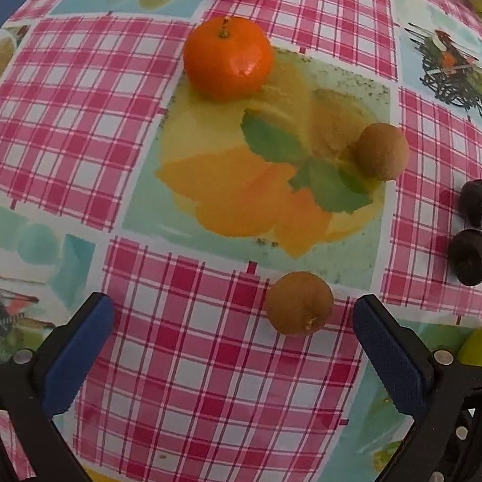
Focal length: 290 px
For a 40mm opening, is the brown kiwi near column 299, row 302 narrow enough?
Yes
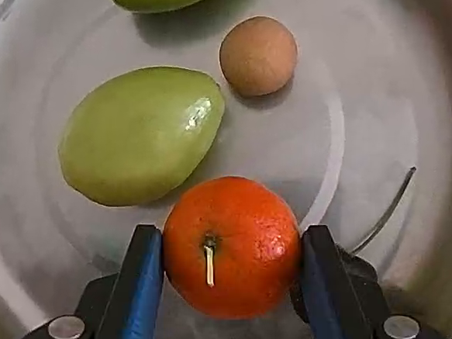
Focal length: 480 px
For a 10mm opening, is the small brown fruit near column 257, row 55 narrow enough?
No
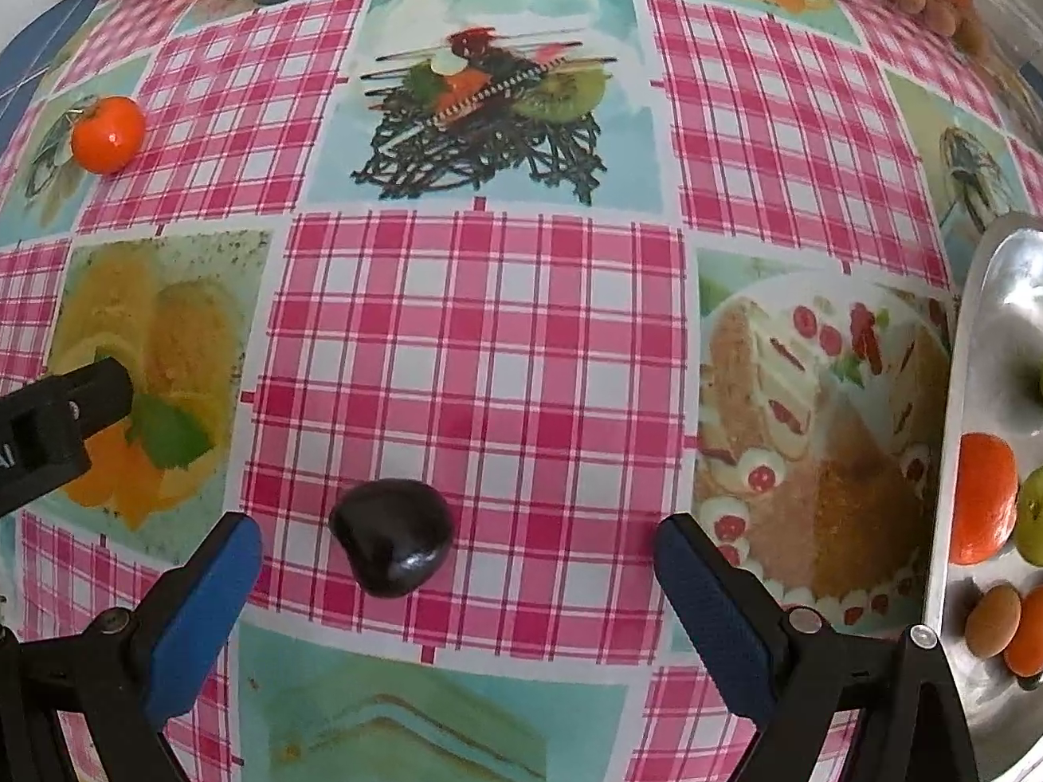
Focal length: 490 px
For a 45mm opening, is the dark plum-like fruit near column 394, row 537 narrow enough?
Yes
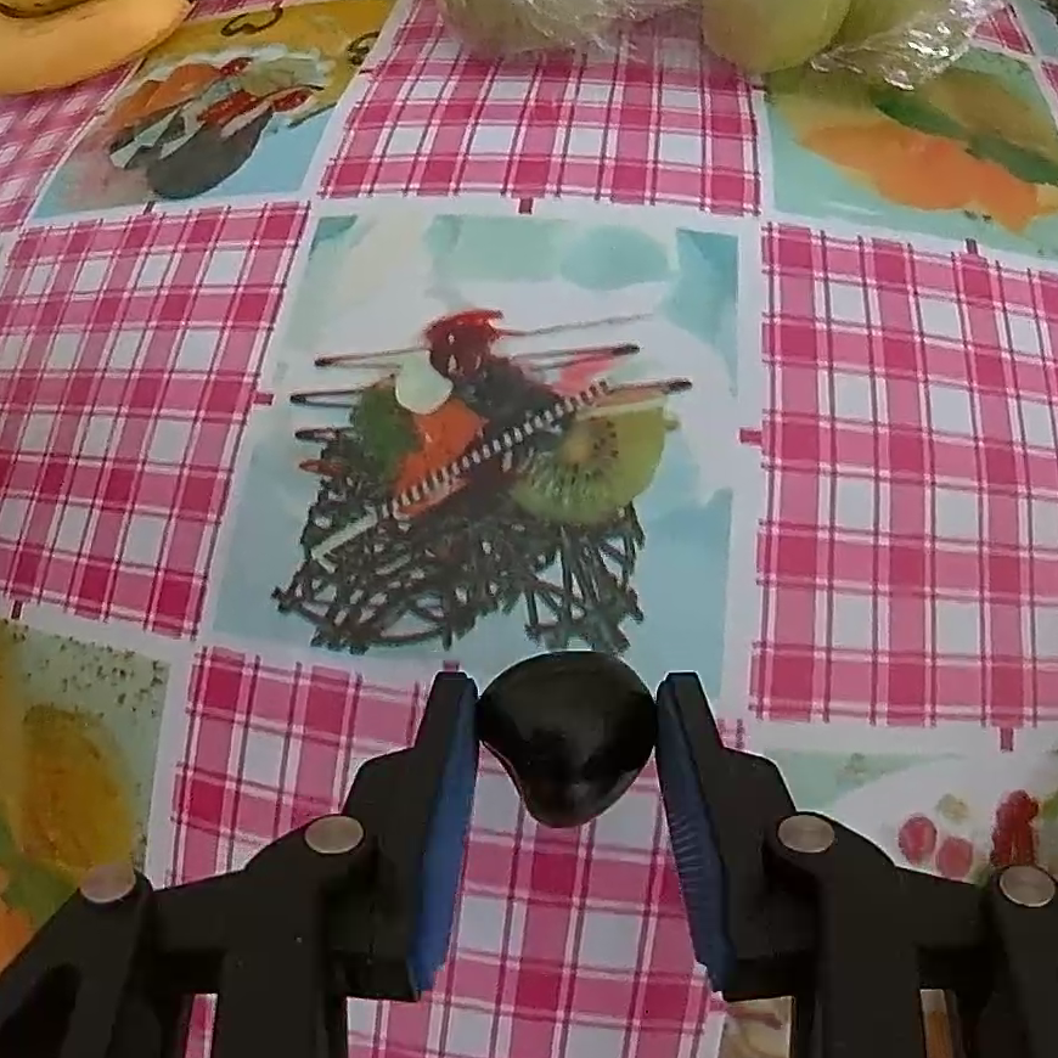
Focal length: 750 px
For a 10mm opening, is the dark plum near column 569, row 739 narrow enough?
No
